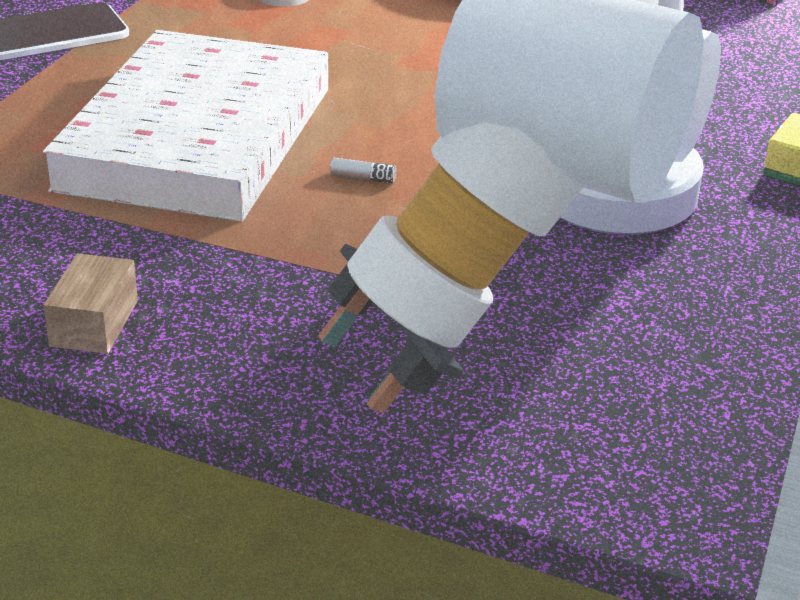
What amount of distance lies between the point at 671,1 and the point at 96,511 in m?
1.39

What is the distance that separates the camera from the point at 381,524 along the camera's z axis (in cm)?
210.5

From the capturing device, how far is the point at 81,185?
3.608 feet

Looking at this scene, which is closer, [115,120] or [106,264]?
[106,264]

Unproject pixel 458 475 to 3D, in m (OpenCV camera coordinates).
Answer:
(0.035, 0.104, 0.853)

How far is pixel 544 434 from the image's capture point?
886mm

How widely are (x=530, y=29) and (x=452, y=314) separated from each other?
15.0cm

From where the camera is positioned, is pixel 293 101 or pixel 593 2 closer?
pixel 593 2

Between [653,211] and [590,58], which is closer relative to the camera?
[590,58]

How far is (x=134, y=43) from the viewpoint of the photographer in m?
1.33

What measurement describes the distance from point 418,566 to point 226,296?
3.657ft

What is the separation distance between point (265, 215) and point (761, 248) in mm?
370

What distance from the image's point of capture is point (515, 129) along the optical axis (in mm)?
713

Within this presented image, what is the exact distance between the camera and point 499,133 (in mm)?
717

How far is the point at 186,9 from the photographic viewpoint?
1.40 meters

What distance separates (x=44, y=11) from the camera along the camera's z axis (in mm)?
1364

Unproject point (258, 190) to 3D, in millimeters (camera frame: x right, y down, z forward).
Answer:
(-108, -84, 1107)
